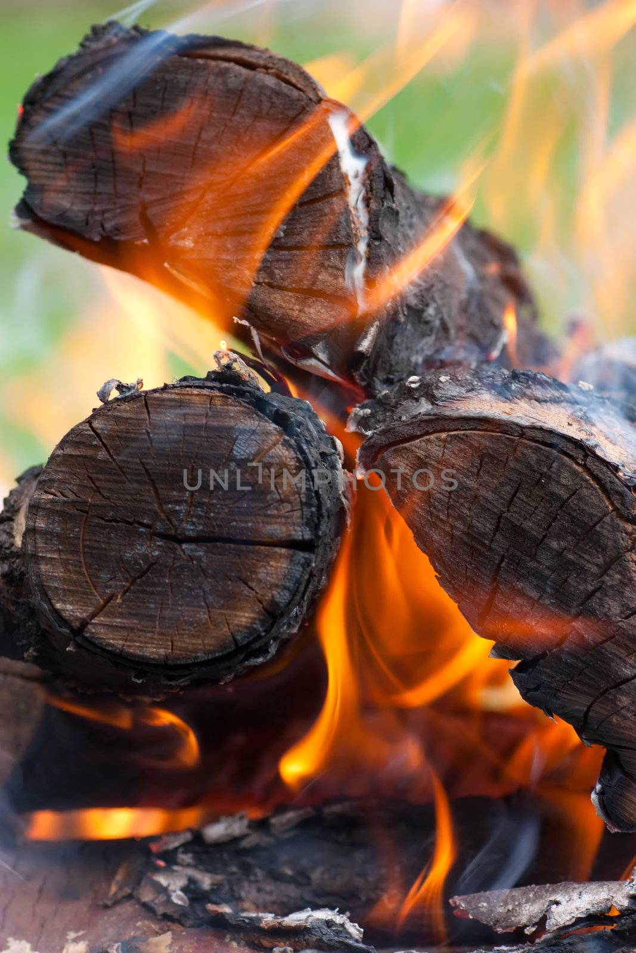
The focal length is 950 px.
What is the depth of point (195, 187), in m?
0.312
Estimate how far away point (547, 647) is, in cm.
27.0
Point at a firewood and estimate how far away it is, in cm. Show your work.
Position in the image: (258, 206)
Edges: (33, 88), (545, 358)
Span in the image = sqrt((545 - 33)**2 + (358 - 88)**2) = 579 px
Actual span ~ 19.0 cm
Distance from the camera = focal length * actual span / span in the image = 950 * 19.0 / 579 = 31.2 cm
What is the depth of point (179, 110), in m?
0.309
